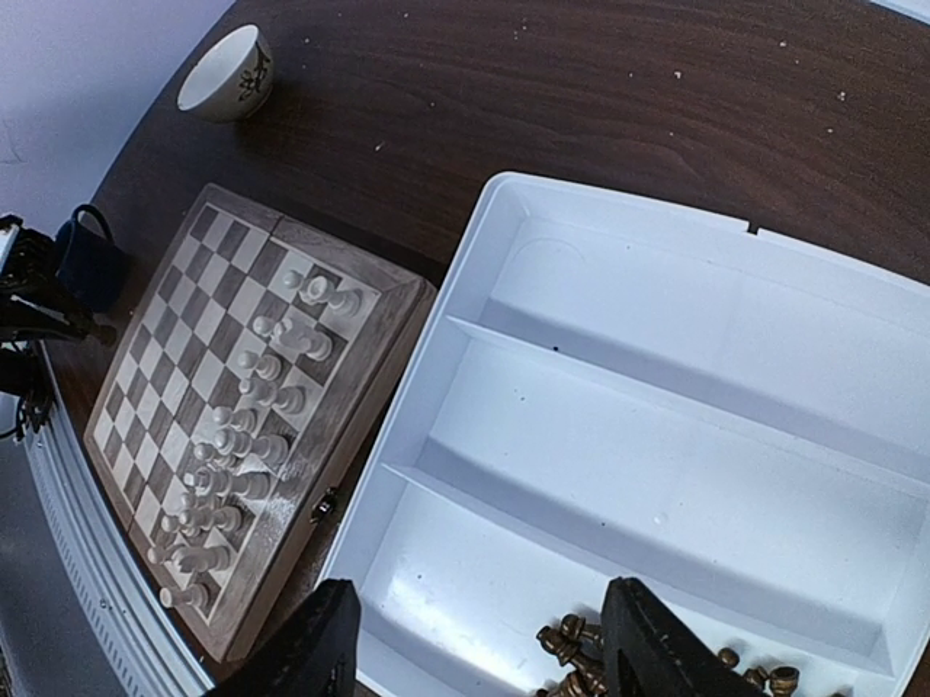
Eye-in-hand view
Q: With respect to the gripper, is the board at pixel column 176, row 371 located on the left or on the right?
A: Left
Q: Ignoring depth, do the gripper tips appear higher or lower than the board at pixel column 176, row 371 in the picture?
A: Lower
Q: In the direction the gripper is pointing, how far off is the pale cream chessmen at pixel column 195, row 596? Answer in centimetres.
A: 10.9 cm
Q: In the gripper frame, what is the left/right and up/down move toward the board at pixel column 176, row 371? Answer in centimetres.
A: 23.2 cm left; 6.6 cm down
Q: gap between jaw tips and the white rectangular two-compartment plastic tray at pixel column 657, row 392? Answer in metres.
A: 0.140 m
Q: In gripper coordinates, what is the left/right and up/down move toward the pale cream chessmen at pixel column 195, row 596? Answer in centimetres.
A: 18.4 cm left; 16.8 cm down
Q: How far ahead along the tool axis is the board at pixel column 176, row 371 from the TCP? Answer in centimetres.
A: 23.6 cm
